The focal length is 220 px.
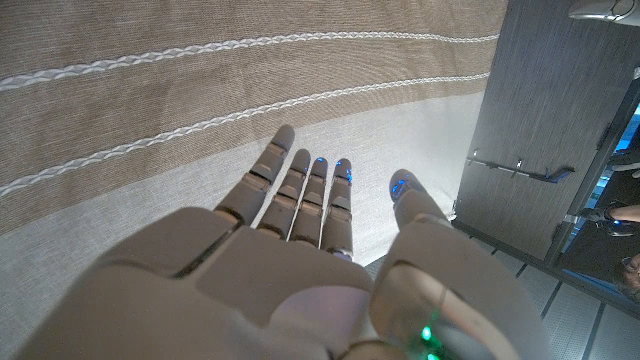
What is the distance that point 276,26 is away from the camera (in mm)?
400

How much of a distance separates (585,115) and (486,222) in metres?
0.88

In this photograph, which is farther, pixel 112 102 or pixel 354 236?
pixel 354 236

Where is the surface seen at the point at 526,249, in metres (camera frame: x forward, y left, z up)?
(1.714, -1.553, -0.435)

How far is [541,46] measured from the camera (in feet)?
4.52

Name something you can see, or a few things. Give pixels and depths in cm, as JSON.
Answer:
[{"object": "dark cabinet", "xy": [560, 120], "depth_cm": 140.6}]

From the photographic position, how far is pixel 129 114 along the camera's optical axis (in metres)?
0.34

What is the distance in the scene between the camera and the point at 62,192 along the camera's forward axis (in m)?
0.33

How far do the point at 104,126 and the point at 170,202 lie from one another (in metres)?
0.14

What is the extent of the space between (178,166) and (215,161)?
0.06 metres

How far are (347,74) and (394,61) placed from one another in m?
0.15

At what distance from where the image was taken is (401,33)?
554 millimetres

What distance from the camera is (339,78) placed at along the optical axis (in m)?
0.50

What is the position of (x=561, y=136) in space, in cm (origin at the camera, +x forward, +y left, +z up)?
(142.1, -151.0, 30.3)

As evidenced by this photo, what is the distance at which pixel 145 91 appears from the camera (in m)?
0.34

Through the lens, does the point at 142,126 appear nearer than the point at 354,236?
Yes

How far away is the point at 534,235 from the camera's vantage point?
1656mm

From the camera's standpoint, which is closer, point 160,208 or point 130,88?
point 130,88
